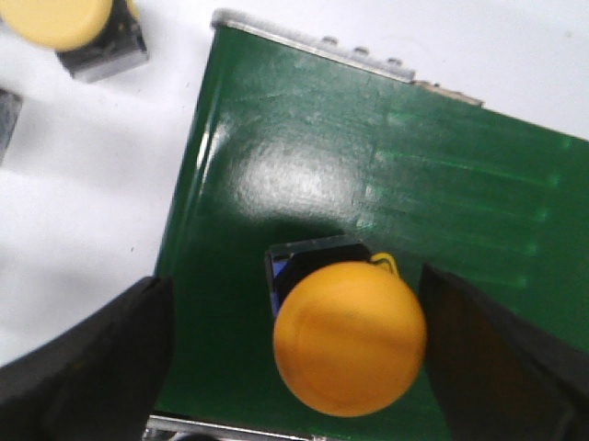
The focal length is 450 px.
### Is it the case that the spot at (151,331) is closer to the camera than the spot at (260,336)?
Yes.

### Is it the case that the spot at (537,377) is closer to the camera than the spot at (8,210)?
Yes.

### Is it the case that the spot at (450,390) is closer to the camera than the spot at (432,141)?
Yes.

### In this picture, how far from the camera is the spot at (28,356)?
7.5 centimetres.

